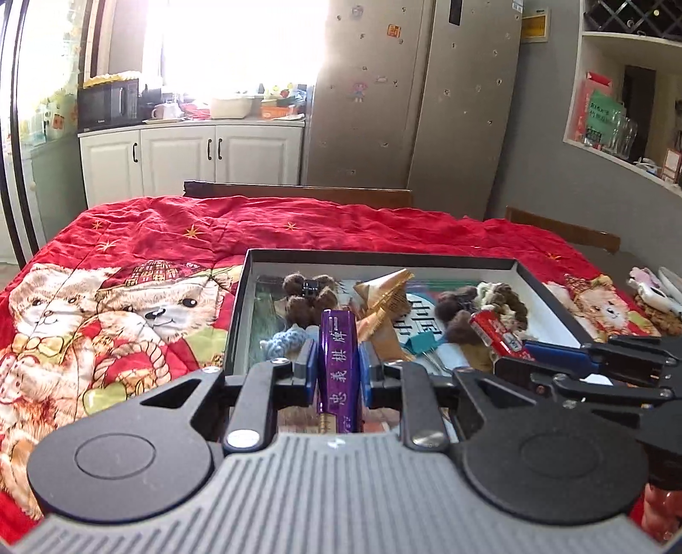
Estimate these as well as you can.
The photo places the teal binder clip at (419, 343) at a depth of 0.252 m.
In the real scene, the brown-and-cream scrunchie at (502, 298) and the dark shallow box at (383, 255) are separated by 0.128 m, point to point.
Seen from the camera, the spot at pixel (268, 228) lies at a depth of 0.410 m.
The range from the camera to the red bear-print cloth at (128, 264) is 0.305 m.
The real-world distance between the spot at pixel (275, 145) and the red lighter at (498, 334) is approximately 1.571 m.
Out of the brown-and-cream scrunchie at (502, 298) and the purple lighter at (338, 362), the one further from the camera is the brown-and-cream scrunchie.
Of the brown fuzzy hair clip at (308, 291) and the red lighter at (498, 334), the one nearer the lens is the red lighter.
